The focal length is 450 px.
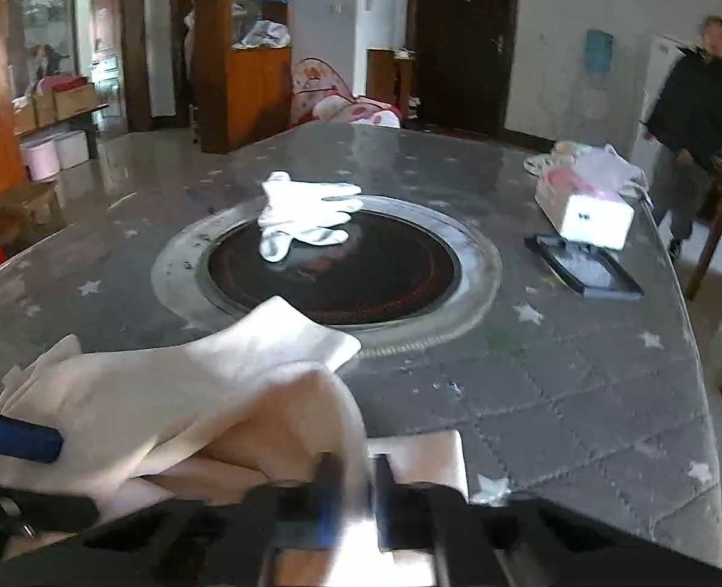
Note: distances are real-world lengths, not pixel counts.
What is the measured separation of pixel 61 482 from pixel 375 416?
168 mm

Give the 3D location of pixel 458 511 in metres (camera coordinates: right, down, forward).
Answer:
(0.020, 0.042, 0.079)

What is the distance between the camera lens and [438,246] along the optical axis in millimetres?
439

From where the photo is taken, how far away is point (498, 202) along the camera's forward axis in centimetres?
56.2

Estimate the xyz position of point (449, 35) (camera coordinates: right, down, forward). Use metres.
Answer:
(0.847, -2.509, 3.774)

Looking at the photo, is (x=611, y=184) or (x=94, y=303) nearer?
(x=94, y=303)

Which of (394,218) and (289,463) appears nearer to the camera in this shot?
(289,463)

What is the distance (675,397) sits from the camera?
10.44 inches

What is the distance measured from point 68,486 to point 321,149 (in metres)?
0.68

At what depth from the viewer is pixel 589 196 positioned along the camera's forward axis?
1.462 feet

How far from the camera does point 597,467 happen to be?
215mm

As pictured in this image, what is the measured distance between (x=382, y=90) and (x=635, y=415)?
3.87 meters

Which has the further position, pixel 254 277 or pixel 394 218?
pixel 394 218

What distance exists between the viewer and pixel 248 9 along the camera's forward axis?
3.00m

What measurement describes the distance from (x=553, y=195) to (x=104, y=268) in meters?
0.49

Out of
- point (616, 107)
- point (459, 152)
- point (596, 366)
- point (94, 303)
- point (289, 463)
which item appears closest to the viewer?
point (289, 463)

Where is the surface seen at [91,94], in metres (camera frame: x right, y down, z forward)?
(-2.335, -1.861, 3.188)

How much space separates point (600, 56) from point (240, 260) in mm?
4091

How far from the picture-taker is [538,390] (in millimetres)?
268

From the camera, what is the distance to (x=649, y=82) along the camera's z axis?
274.9 centimetres

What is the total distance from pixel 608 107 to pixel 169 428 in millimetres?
4248

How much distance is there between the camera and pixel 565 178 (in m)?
0.48

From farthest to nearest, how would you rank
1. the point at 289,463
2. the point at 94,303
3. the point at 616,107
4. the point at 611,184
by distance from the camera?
the point at 616,107
the point at 611,184
the point at 94,303
the point at 289,463
